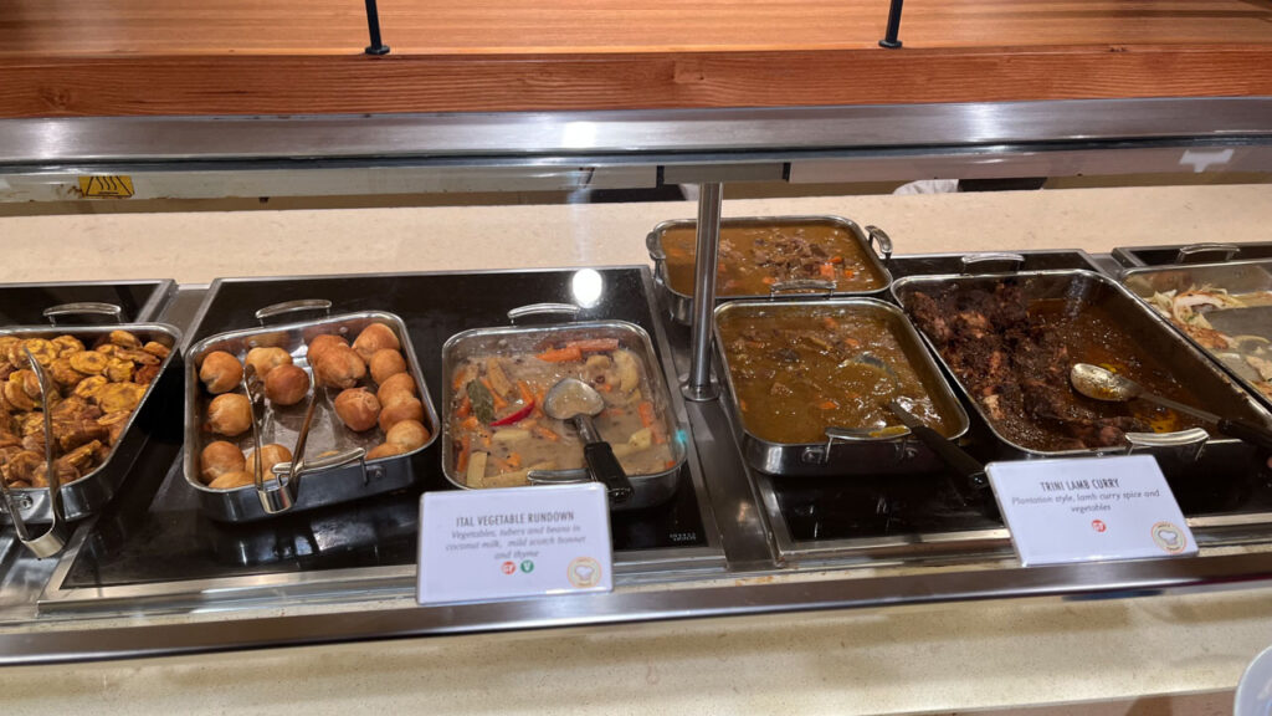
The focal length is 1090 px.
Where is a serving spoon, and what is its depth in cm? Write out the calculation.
Position in the image: (921, 429)
Endpoints: (857, 354), (983, 487)
Size in pixels = √((983 − 857)² + (487 − 354)²) = 183 px
Actual size ≈ 21.7 cm
Depth = focal length × actual size / size in pixels = 1090 × 21.7 / 183 = 129.3 cm
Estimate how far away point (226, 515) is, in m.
1.27
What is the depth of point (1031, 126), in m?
1.04
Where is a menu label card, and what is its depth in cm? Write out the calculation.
Position in the image: (1091, 509)
Endpoints: (994, 494), (1184, 521)
Size in pixels = √((1184 − 994)² + (521 − 494)²) = 192 px
Actual size ≈ 20.6 cm
Depth = focal length × actual size / size in pixels = 1090 × 20.6 / 192 = 116.9 cm
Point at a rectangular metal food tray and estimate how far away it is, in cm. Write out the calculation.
Position in the image: (293, 415)
Endpoints: (186, 441), (432, 405)
Size in pixels = √((432 − 186)² + (441 − 405)²) = 249 px
Actual size ≈ 31.0 cm
Depth = focal length × actual size / size in pixels = 1090 × 31.0 / 249 = 135.7 cm
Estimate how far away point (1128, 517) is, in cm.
116.2
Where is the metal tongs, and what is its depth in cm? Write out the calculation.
Position in the image: (298, 463)
Endpoints: (254, 366), (295, 505)
Size in pixels = √((295 − 254)² + (505 − 366)²) = 145 px
Actual size ≈ 16.6 cm
Depth = focal length × actual size / size in pixels = 1090 × 16.6 / 145 = 124.8 cm
